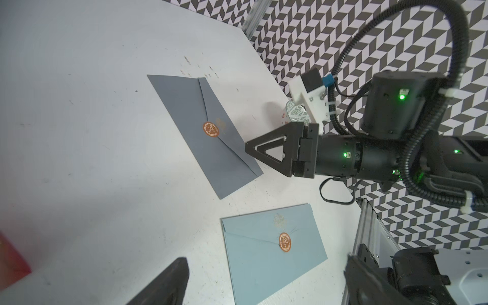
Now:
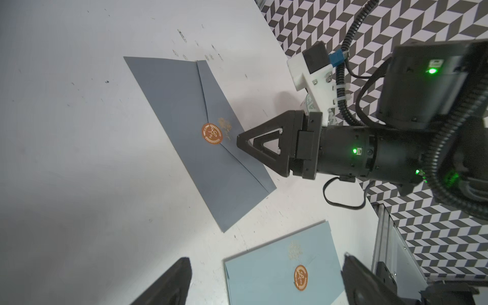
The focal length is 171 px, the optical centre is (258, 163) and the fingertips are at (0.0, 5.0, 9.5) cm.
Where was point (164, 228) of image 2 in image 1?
[176, 190]
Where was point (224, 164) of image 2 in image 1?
[220, 152]
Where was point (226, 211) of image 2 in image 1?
[223, 185]
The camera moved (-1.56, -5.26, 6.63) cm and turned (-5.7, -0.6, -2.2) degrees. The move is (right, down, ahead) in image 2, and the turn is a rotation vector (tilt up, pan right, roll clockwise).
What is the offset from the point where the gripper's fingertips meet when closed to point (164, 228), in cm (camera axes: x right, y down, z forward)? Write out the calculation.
Same point in image 1: (176, 190)
Lens distortion: small
With the camera's turn undone = (176, 190) rotated by (5.7, 0.6, 2.2) degrees = (178, 170)
Parallax in y = 170 - 228 = -58 px
Pixels from centre = 170 - 163 = 7 px
Depth = (focal length × move down - pixels from centre × move ahead) / parallax = (171 × (-5.26) - 7 × 6.63) / (-58) = (-899.46 - 46.41) / (-58) = -945.87 / (-58) = 16.3 cm
Right of the camera ≈ -9.0 cm
Down from the camera ≈ 5.8 cm
From the fingertips = (right, down, depth) - fingertips = (-9.0, 5.8, 16.3) - (0.0, 5.0, 9.5) = (-9.0, 0.8, 6.8) cm
Between the fingers? no
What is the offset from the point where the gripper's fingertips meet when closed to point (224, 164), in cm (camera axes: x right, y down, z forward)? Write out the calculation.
Same point in image 1: (220, 152)
Lens distortion: small
With the camera's turn undone = (220, 152) rotated by (5.7, 0.6, 2.2) degrees = (222, 133)
Parallax in y = 133 - 164 = -31 px
Pixels from centre = 133 - 163 = -30 px
Depth = (focal length × move down - pixels from centre × move ahead) / parallax = (171 × (-5.26) - (-30) × 6.63) / (-31) = (-899.46 - (-198.9)) / (-31) = -700.56 / (-31) = 22.6 cm
Right of the camera = (x - centre x) × depth / focal length = (224 - 258) × 22.6 / 171 = -4.5 cm
Down from the camera = (y - centre y) × depth / focal length = (164 - 163) × 22.6 / 171 = 0.1 cm
From the fingertips = (right, down, depth) - fingertips = (-4.5, 0.1, 22.6) - (0.0, 5.0, 9.5) = (-4.5, -4.9, 13.1) cm
Between the fingers? no
